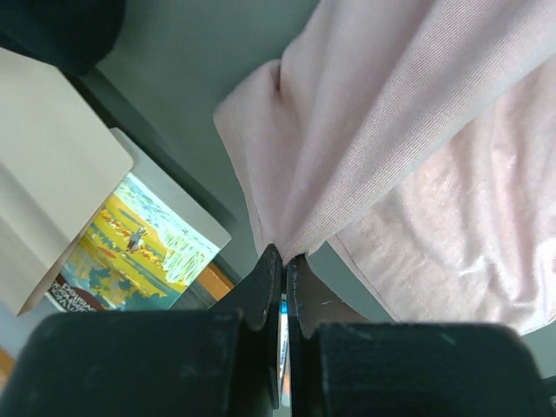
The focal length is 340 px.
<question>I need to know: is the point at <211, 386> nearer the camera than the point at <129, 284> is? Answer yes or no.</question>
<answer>yes</answer>
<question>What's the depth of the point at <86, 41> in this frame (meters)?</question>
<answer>0.180 metres</answer>
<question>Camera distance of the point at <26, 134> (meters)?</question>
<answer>0.259 metres</answer>
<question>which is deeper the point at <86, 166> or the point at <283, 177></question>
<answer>the point at <86, 166></answer>
